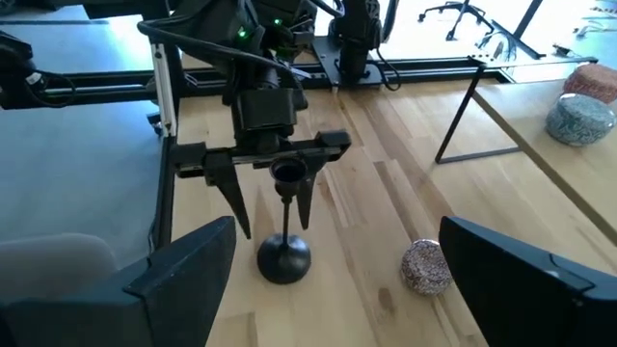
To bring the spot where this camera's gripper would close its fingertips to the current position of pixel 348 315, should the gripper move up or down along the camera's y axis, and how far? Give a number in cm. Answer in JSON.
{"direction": "down", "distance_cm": 14.9}

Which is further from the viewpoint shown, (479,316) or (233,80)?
(233,80)

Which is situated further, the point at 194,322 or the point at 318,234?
the point at 318,234

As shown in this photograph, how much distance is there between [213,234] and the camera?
8.6 centimetres

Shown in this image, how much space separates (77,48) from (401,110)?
255.8 cm

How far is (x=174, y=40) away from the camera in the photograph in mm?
263

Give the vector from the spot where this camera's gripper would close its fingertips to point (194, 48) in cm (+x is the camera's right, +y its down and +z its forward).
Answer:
(-11.4, -12.5, 15.8)

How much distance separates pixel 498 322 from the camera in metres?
0.08

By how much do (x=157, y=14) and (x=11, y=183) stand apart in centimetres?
108.5

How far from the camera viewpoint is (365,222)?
0.45 m

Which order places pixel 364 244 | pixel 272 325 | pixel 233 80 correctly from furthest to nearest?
pixel 364 244
pixel 272 325
pixel 233 80

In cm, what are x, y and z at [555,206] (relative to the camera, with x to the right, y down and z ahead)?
(39.3, 5.6, 50.3)

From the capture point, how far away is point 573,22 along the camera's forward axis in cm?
319.2

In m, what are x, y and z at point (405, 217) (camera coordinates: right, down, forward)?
(0.135, 0.067, 0.463)

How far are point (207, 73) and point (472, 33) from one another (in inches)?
121.31

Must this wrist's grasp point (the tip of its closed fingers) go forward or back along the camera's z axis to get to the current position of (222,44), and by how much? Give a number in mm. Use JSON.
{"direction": "forward", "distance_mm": 159}

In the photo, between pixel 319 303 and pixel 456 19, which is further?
pixel 456 19

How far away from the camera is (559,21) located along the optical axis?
318.4 centimetres

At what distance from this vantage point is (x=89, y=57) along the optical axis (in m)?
2.15

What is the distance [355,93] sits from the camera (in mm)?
658

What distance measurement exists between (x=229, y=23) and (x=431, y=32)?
308.7 cm

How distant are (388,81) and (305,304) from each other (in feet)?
1.66

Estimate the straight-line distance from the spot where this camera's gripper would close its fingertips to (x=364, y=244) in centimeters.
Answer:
33.3

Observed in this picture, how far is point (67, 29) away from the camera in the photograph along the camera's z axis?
2367mm

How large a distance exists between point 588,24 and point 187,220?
4369 millimetres

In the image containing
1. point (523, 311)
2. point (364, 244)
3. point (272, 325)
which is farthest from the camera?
point (364, 244)

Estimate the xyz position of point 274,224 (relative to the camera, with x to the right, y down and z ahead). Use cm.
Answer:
(-5.6, 7.2, 43.5)
